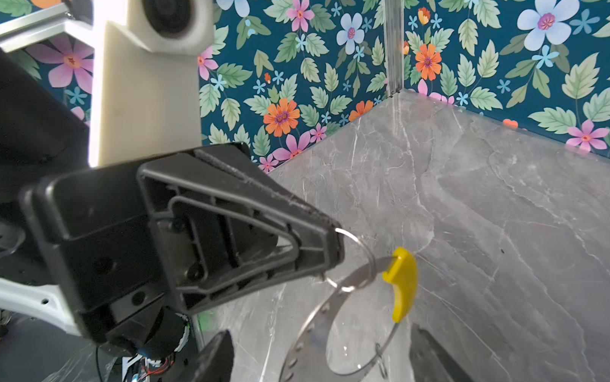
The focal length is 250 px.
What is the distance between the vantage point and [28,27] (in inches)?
16.26

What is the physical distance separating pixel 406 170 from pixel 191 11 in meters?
0.495

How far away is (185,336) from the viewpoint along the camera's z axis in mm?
406

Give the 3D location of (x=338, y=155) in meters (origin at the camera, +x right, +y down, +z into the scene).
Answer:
(0.087, -0.082, 0.629)

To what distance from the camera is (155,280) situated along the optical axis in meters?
0.117

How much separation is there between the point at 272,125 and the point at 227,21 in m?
0.233

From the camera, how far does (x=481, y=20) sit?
516 millimetres

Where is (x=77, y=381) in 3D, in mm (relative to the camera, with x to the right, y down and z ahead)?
(-358, 282, 422)

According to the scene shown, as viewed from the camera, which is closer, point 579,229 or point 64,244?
point 64,244

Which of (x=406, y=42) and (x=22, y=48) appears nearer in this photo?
(x=22, y=48)

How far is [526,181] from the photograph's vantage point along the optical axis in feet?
1.406

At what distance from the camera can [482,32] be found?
524 millimetres

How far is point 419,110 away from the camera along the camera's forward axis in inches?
26.11

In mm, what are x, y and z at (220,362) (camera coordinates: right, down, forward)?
(-27, 53, 84)

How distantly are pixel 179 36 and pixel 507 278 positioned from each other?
1.441 ft

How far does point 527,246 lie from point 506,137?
0.842 feet

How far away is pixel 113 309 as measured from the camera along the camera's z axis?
0.110 metres

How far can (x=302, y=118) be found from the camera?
0.725m

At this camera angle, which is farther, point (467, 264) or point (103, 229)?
point (467, 264)

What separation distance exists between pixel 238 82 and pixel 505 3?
21.91 inches

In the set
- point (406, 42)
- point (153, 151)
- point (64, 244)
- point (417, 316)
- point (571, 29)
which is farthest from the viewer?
point (406, 42)

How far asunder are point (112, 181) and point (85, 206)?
0.037ft

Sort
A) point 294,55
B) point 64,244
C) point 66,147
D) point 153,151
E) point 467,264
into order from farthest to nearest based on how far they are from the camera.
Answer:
point 294,55, point 467,264, point 66,147, point 153,151, point 64,244
